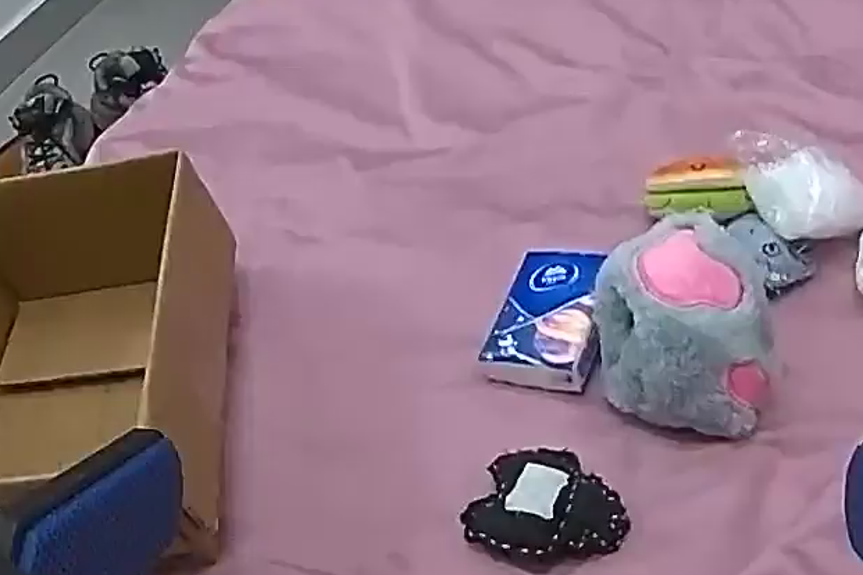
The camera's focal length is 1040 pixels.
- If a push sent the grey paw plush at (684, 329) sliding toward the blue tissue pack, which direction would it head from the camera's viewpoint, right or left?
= left
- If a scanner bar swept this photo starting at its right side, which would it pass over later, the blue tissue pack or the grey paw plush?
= the blue tissue pack
